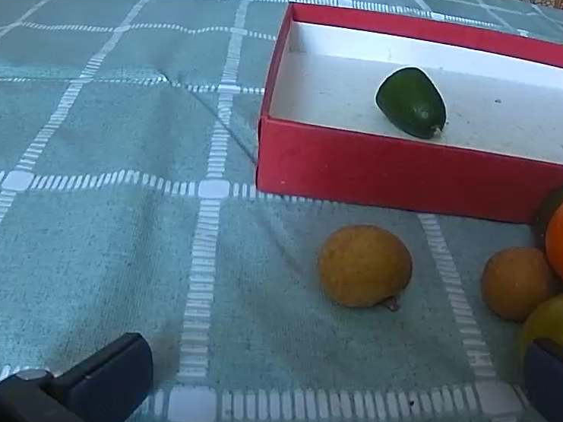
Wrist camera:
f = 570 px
Input: If a depth map placed the yellow-green fruit at (365, 263) at the distance where the green fruit at (407, 95) really is, would the mapped distance for the yellow-green fruit at (365, 263) be too high or too low?
Output: Too high.
Input: If this photo were converted to a disparity image with closer points shown lighter, which would be darker, the green fruit at (407, 95) or the yellow-green fruit at (365, 263)?
Output: The green fruit.
